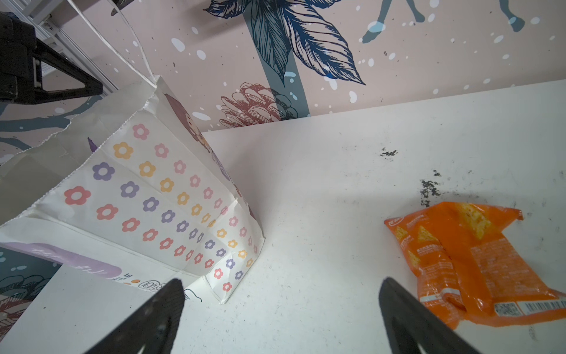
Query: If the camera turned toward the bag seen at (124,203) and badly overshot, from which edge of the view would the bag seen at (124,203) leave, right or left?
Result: right
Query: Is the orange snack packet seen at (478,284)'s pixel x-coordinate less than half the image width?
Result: no
